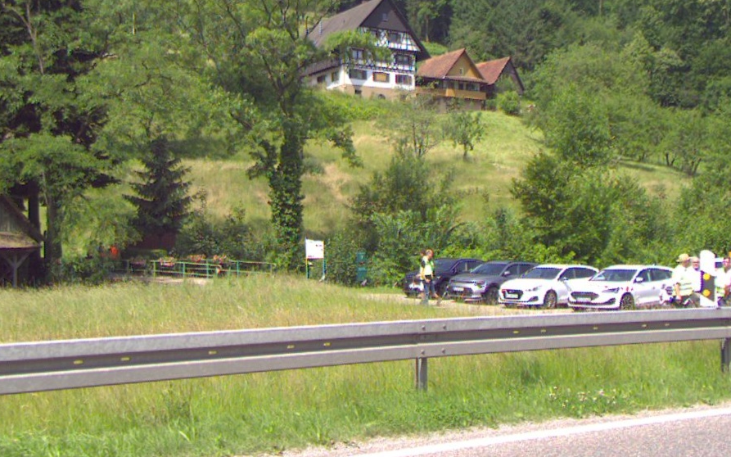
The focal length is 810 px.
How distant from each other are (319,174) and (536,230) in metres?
32.0

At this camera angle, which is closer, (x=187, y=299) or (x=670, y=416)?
(x=670, y=416)

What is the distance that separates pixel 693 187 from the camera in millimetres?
58732

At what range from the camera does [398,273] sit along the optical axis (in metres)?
39.8

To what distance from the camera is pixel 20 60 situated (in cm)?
4069

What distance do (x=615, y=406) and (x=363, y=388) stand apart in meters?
3.36

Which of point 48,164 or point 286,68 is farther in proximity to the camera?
point 286,68

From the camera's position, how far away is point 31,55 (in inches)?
1604

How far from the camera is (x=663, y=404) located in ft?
25.1

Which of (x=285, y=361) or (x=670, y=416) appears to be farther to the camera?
(x=670, y=416)

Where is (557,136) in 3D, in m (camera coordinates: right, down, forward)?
(12.05, -5.69, 55.10)

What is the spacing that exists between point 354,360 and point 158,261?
104 feet

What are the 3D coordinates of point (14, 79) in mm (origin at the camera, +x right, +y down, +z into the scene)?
(-16827, -6903, 36522)

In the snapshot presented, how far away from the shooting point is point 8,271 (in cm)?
3753

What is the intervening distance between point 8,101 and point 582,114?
36071 mm

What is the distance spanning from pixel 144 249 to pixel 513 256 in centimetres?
1930

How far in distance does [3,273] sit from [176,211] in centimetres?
1071

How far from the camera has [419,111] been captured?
238 feet

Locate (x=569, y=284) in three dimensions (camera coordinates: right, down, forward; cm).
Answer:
(639, 175, 2766)

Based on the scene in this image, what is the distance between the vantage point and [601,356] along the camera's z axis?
12131mm

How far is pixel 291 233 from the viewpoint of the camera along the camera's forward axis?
49.5m

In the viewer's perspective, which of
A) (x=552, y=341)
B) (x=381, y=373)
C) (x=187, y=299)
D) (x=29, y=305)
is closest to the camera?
(x=552, y=341)

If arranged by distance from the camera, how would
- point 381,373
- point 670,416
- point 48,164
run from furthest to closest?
1. point 48,164
2. point 381,373
3. point 670,416
